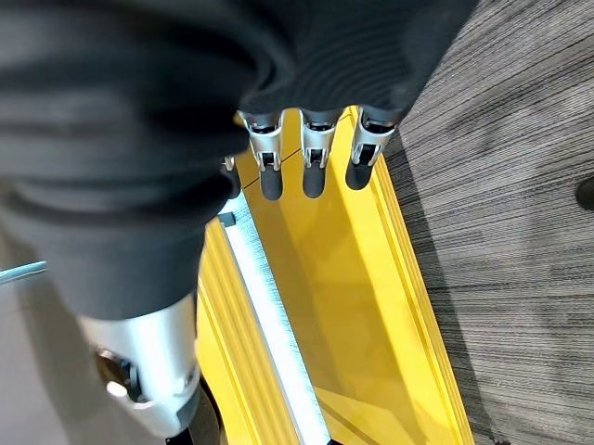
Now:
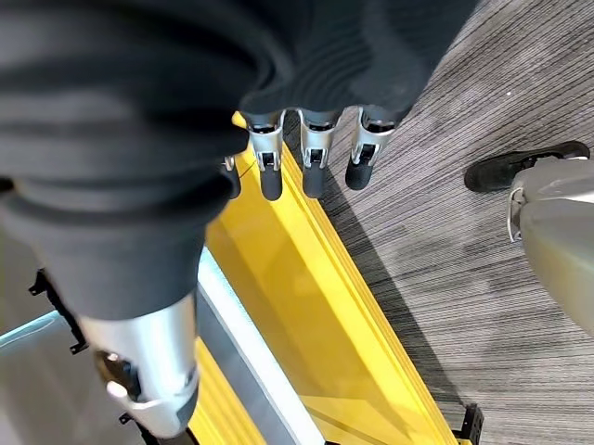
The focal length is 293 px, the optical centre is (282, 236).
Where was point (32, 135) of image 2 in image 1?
on the gripper
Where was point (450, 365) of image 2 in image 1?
[491, 396]
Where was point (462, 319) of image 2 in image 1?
[522, 349]
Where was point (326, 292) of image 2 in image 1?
[376, 285]
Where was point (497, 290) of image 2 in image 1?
[577, 326]
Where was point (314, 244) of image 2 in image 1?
[377, 229]
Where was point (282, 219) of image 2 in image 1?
[346, 195]
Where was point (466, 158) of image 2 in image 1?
[585, 164]
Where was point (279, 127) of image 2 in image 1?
on the gripper
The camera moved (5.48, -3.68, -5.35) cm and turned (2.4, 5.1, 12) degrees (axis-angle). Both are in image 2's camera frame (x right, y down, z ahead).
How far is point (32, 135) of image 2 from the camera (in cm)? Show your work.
Match in image 1: it moves with the camera, so can't triangulate
Estimated depth: about 4.5 cm
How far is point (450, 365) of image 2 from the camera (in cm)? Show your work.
Match in image 1: (491, 396)
Lens distortion: small
With the camera's turn undone = (491, 396) rotated by (-2.4, -5.1, -12) degrees = (486, 359)
Parallax in x = 486 - 450 = 36 px
Pixels from centre = 486 - 282 = 204 px
Depth = (focal length * move right - pixels from centre * move ahead) / parallax = (293 * 5.48 - 204 * (-5.35)) / 36 = (1605.64 - (-1091.4)) / 36 = 2697.04 / 36 = 74.9 cm
